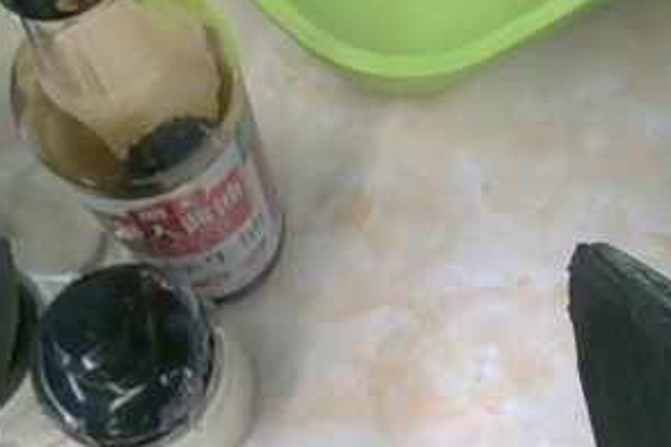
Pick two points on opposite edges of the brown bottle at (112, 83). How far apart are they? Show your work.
True size ≈ 6.1 cm
Endpoints: (34, 150), (205, 4)
Size in the image = √((205 - 34)² + (150 - 4)²) = 225 px
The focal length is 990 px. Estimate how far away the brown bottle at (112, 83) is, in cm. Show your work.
Depth = focal length × true size / size in the image = 990 × 6.1 / 225 = 26.8 cm
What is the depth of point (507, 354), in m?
0.406
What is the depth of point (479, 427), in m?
0.396
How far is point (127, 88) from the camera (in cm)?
25.1
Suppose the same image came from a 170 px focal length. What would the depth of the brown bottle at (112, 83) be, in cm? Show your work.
Depth = focal length × true size / size in the image = 170 × 6.1 / 225 = 4.6 cm
